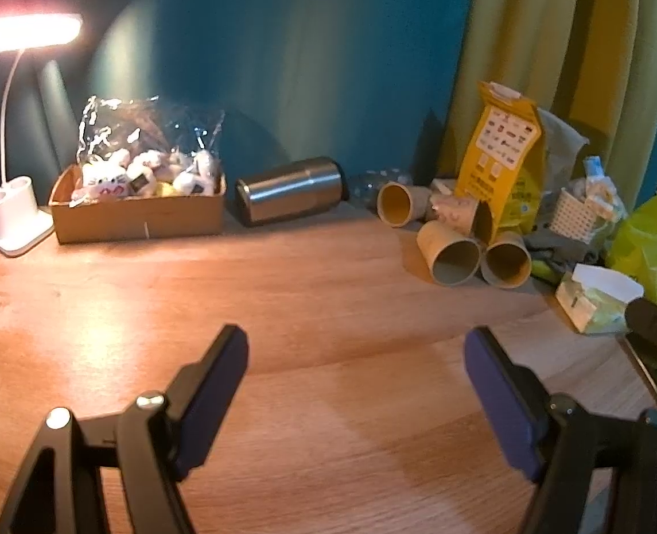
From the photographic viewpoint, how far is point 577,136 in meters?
0.476

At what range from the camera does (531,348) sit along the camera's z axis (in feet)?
1.208

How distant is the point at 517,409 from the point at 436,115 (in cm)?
65.0

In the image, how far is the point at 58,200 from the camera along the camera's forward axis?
0.384 m

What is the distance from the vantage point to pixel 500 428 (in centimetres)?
7.9

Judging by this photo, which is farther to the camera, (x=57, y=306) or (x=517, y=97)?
(x=517, y=97)

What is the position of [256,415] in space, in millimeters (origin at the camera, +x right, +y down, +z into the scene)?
(-62, 124, 273)

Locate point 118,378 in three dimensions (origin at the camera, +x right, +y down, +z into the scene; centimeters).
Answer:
(-19.2, 10.3, 26.8)

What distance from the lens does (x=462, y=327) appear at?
15.48 inches

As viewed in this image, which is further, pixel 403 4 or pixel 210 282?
pixel 403 4

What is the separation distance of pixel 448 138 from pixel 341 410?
0.572 metres

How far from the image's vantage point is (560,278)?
45.5 centimetres

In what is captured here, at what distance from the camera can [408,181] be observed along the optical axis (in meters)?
0.608

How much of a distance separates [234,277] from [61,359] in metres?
0.227

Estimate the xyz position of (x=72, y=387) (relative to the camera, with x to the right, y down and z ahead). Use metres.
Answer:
(-0.234, 0.113, 0.244)

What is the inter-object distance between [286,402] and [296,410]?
0.012 meters

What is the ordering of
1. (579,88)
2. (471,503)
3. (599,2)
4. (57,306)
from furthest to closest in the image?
1. (579,88)
2. (599,2)
3. (57,306)
4. (471,503)

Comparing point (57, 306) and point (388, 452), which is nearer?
point (388, 452)

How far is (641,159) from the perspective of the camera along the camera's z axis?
589 mm

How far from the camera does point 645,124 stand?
53.4cm

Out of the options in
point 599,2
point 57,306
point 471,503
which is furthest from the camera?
point 599,2

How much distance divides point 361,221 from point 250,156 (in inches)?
8.52

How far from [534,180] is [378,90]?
0.301 meters
